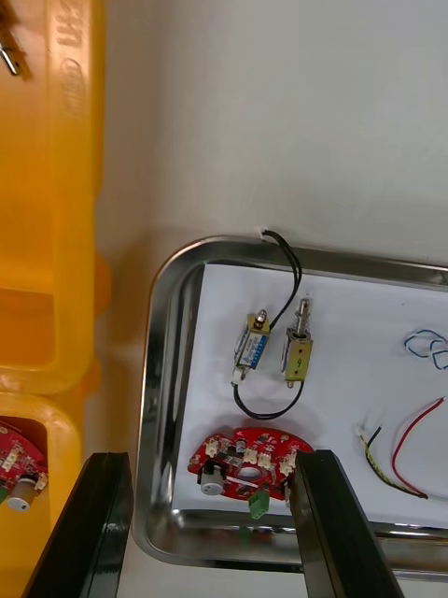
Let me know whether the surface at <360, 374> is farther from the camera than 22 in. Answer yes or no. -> no
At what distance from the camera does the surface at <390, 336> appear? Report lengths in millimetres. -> 240 mm
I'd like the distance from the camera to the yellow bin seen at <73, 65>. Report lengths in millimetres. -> 116 mm
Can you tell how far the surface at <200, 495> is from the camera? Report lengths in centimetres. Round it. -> 29 cm
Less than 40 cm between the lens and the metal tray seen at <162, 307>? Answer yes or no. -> yes
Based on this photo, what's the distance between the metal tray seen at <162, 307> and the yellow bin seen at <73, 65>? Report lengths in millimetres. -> 113 mm
